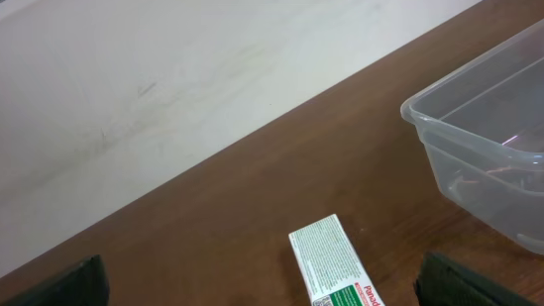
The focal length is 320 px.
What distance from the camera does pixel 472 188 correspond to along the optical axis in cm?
25.8

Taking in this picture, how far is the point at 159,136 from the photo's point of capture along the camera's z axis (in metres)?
0.598

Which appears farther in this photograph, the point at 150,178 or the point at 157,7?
the point at 150,178

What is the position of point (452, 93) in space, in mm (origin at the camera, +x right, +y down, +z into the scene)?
(159, -52, 285)

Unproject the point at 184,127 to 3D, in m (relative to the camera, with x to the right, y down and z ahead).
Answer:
(-0.165, -0.048, 0.604)

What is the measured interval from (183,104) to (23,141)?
11.00 inches

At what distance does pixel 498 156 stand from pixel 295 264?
201 millimetres

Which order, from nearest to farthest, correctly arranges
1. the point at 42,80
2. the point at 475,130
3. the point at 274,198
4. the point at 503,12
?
1. the point at 475,130
2. the point at 274,198
3. the point at 42,80
4. the point at 503,12

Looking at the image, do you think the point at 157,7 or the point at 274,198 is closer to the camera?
the point at 274,198

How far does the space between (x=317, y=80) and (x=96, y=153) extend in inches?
17.29

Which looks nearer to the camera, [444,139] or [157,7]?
[444,139]

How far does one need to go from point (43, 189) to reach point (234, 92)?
396 mm

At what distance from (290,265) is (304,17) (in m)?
0.447

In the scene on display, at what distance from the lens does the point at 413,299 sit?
0.243 m

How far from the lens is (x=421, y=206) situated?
31.2cm

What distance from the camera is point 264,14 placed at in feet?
1.855

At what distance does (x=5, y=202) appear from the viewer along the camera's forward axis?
1.876 feet

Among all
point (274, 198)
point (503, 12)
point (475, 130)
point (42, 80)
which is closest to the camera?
point (475, 130)

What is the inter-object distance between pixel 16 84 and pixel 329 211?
0.529m

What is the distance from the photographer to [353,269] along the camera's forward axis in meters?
0.255

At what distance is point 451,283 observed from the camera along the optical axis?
79mm

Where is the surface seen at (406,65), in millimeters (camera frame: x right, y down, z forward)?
(240, -156, 578)

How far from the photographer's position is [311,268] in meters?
0.272
